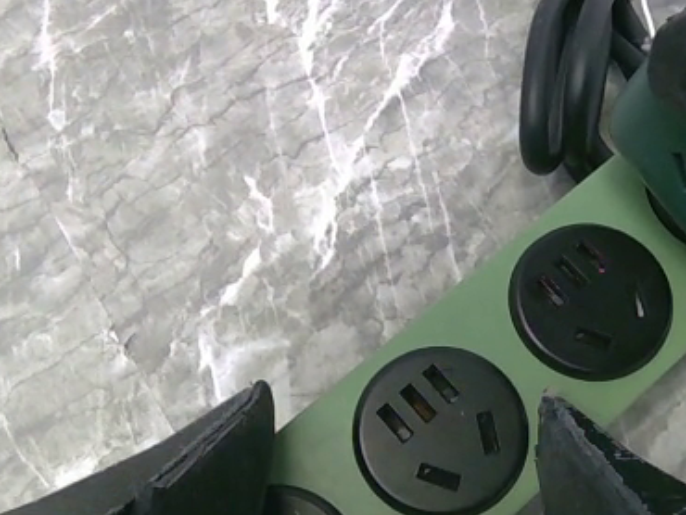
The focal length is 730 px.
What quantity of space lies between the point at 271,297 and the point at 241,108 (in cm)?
6.4

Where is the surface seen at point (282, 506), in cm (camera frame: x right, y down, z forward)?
(-1.2, 5.0, 14.3)

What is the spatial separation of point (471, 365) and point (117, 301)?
102 millimetres

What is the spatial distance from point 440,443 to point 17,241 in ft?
0.437

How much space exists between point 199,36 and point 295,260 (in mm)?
86

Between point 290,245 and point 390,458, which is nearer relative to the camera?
point 390,458

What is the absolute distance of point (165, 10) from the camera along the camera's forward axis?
24.8 centimetres

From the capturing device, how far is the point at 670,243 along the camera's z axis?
0.525ft

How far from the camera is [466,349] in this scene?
0.154 meters

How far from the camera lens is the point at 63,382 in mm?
193

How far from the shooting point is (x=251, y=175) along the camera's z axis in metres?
0.220

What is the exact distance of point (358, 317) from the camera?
0.655 ft

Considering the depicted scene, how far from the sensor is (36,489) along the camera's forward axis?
0.591 feet

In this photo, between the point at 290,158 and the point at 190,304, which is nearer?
the point at 190,304

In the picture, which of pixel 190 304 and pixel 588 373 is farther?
pixel 190 304

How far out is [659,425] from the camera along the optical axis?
0.184m

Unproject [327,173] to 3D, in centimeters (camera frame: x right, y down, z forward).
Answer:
(-0.4, -2.5, 22.0)

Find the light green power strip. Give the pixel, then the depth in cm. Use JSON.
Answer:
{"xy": [466, 430], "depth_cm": 14.6}
